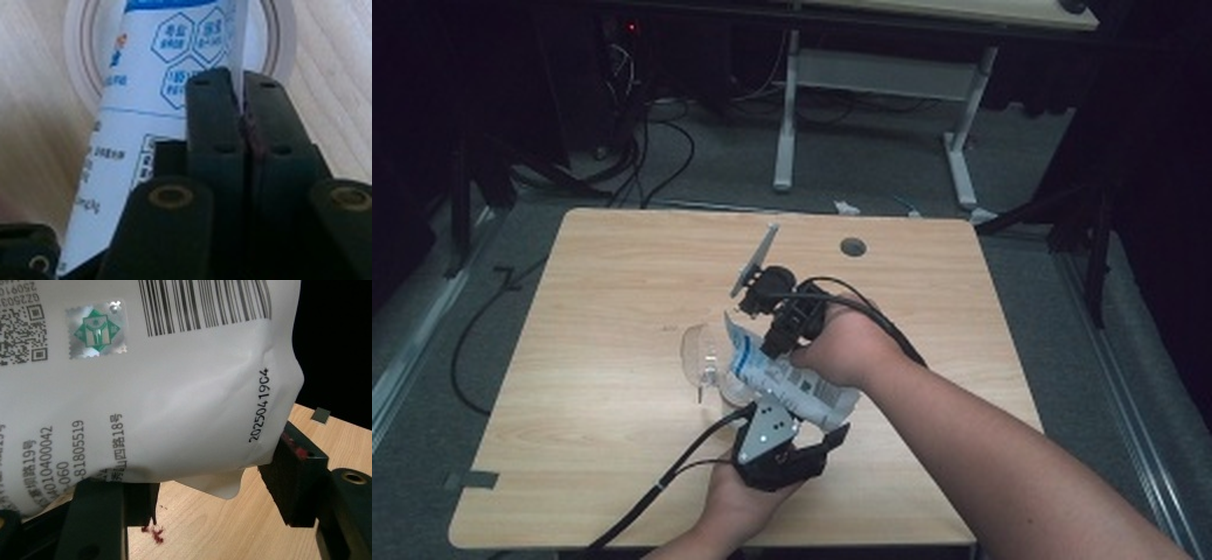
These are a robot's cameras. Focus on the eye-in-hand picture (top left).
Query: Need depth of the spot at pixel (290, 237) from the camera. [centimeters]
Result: Approximately 8.4 cm.
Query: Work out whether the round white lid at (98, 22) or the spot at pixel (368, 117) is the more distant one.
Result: The spot at pixel (368, 117), by depth.
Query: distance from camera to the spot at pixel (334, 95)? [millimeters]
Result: That's 270 mm.
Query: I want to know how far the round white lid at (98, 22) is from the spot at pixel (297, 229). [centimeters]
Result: The distance is about 11.9 cm.
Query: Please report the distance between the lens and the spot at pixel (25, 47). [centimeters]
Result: I'd say 26.7 cm.
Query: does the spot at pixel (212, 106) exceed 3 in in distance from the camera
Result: yes
